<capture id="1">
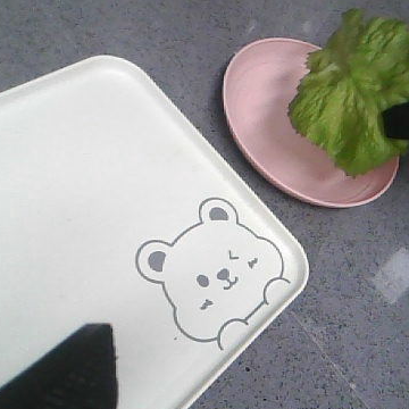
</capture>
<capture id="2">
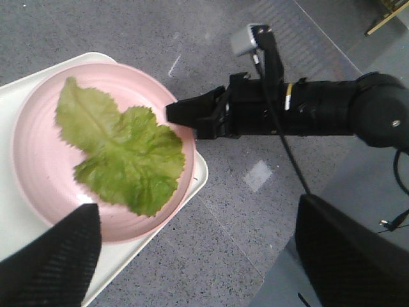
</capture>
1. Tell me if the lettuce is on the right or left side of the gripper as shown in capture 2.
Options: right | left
left
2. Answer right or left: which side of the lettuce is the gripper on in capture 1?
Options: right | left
left
